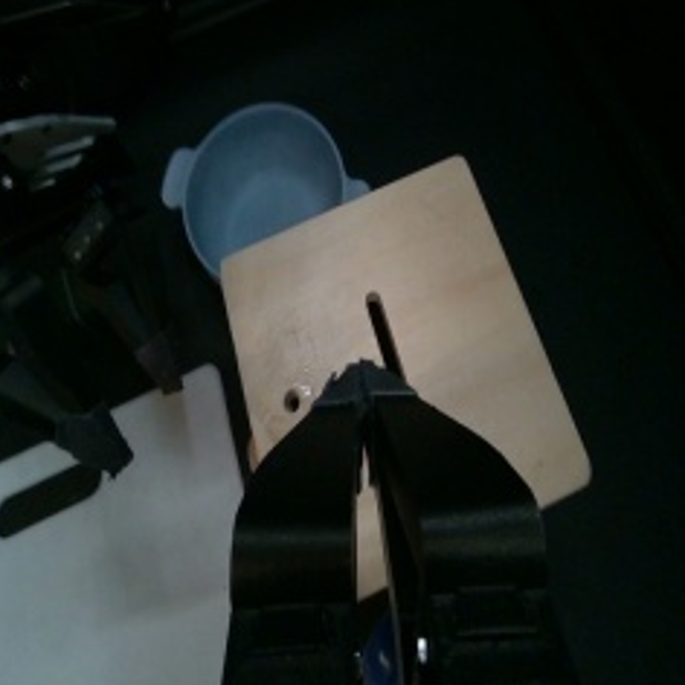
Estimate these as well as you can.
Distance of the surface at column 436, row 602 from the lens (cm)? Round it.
The depth of the surface at column 436, row 602 is 7 centimetres.
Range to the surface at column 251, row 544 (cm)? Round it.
From where the picture was taken, the surface at column 251, row 544 is about 7 centimetres away.
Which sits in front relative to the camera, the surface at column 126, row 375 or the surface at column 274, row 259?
Of the surface at column 126, row 375 and the surface at column 274, row 259, nearest the camera position is the surface at column 274, row 259.
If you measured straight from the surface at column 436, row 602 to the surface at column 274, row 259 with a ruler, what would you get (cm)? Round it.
The vector from the surface at column 436, row 602 to the surface at column 274, row 259 has a length of 22 centimetres.
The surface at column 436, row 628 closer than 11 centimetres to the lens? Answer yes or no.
yes
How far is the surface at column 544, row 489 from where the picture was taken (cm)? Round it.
The distance from the camera to the surface at column 544, row 489 is 23 centimetres.
